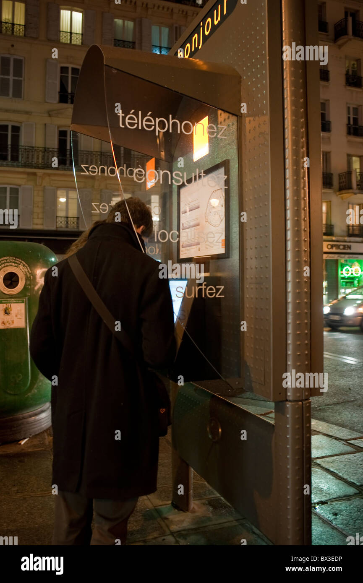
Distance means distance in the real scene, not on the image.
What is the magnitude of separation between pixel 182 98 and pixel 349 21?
1171 inches

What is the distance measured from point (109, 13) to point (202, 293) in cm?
2409

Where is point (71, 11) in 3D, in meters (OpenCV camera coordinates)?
(-5.31, -13.60, 22.20)

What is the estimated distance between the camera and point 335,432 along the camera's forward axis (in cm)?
528

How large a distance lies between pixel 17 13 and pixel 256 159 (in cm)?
2435

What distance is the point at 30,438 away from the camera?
16.2 feet

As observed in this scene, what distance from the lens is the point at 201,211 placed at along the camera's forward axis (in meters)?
3.20

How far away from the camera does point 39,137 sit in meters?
21.8

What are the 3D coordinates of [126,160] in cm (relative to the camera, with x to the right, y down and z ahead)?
(-37, -88, 307)

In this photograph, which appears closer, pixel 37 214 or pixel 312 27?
pixel 312 27

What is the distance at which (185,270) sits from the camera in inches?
129

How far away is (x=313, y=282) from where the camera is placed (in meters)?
2.39

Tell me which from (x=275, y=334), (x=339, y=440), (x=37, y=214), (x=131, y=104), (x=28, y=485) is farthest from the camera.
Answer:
(x=37, y=214)

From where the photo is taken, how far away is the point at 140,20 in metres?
23.3

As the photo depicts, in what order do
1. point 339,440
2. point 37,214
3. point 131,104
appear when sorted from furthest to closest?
point 37,214 → point 339,440 → point 131,104

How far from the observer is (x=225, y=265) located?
2945 mm

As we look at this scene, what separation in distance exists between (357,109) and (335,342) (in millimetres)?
20807

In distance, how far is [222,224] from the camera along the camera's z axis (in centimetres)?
296

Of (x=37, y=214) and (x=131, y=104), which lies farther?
(x=37, y=214)

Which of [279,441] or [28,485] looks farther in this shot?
[28,485]

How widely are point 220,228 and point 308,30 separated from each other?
120cm

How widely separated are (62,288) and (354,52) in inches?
1231
